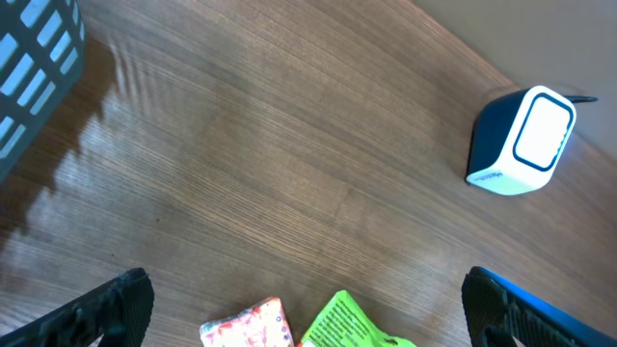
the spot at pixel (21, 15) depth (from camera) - 19.1cm
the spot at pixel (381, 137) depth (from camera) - 38.6cm
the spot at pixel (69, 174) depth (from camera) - 26.8cm
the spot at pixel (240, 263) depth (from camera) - 30.7cm
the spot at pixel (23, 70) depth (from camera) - 21.2cm
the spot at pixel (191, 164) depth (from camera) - 30.4cm
